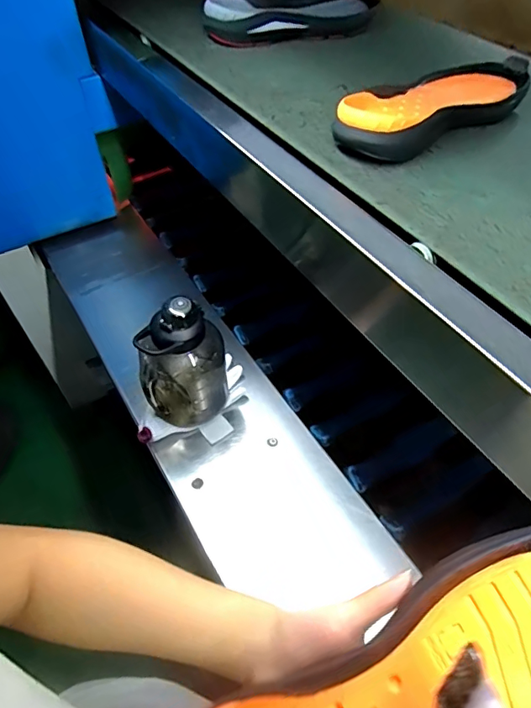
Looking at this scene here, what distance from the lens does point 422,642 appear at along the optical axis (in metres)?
0.276

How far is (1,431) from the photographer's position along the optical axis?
1.570 metres

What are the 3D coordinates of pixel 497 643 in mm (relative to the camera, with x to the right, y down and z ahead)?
(135, 169, 270)

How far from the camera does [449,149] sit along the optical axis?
54.8cm

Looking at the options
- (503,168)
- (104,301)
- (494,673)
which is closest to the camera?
(494,673)

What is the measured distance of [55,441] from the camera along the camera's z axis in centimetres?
163.4

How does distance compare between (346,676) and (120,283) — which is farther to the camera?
(120,283)

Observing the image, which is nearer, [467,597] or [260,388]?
[467,597]

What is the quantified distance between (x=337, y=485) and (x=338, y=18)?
723 mm

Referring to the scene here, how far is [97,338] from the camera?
943mm

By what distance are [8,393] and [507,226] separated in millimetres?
1542

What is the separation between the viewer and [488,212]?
47.2 cm

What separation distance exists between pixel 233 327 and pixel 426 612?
0.773m

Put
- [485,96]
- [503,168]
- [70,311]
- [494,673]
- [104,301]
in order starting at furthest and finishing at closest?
[70,311], [104,301], [485,96], [503,168], [494,673]

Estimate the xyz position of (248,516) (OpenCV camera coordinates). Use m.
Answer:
(-0.028, 0.260, 0.750)

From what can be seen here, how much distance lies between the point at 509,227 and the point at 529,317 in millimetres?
123

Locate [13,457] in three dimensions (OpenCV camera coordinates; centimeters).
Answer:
(-84.5, 34.8, 160.0)

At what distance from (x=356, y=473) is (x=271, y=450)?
0.147 metres

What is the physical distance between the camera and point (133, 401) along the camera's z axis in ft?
2.755

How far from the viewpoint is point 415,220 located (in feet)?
1.524

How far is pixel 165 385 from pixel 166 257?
16.58 inches

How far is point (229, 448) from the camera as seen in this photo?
78.7 cm

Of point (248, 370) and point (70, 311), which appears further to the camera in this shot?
point (70, 311)
